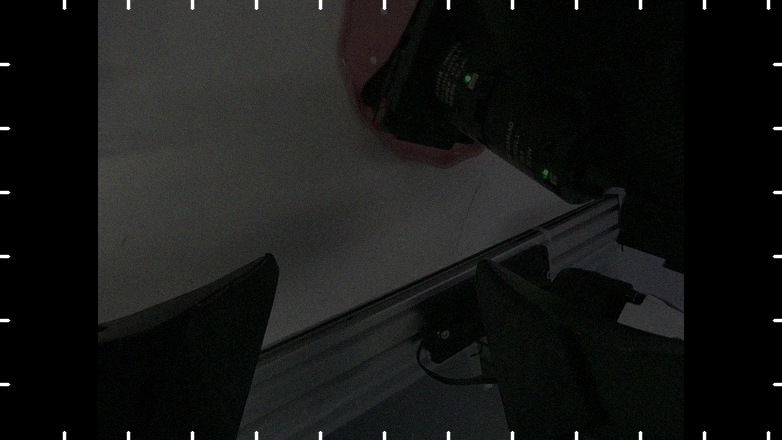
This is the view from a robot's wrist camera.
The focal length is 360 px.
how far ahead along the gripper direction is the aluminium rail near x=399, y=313 7.5cm
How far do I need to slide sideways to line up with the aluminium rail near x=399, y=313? 1.5cm to the right
